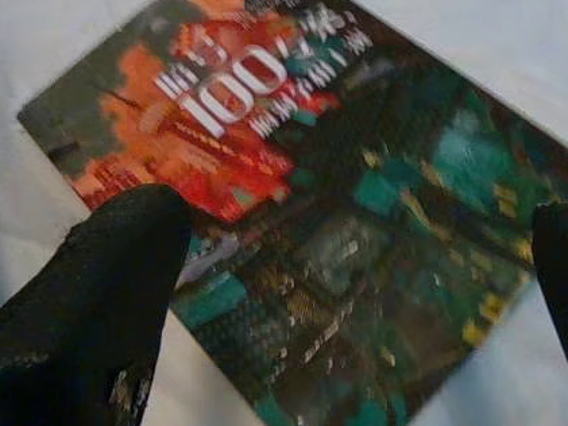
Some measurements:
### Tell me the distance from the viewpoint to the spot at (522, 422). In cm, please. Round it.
Roughly 18 cm.

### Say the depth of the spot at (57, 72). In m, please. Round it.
Roughly 0.26 m.

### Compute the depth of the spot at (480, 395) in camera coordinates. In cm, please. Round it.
Roughly 18 cm.

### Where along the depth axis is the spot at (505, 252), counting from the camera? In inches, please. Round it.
Roughly 8 in.

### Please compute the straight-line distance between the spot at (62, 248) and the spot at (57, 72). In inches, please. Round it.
Roughly 8 in.

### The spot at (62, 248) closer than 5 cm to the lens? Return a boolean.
False

